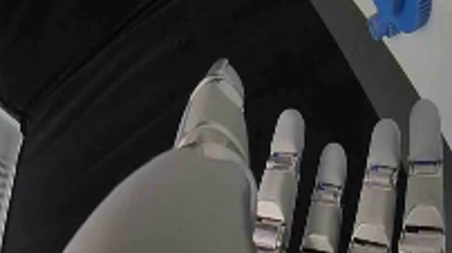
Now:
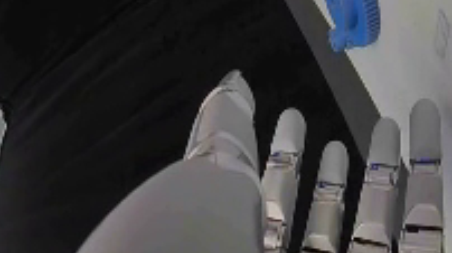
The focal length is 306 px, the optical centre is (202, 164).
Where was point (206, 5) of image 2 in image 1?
[223, 6]
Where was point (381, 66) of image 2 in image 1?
[430, 53]
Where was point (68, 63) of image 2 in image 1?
[83, 72]
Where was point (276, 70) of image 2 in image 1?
[297, 69]
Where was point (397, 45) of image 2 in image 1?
[451, 28]
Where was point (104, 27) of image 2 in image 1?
[118, 34]
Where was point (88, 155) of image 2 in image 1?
[106, 164]
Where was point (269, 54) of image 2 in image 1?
[290, 53]
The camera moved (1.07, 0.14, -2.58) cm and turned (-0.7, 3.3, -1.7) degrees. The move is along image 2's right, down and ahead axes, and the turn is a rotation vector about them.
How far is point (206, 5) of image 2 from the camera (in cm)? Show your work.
In image 1: (223, 6)
Lens distortion: too large to triangulate
Depth by eye ≈ 97.6 cm
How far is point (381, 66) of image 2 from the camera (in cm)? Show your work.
In image 1: (430, 53)
Lens distortion: too large to triangulate
Depth by eye ≈ 19.2 cm
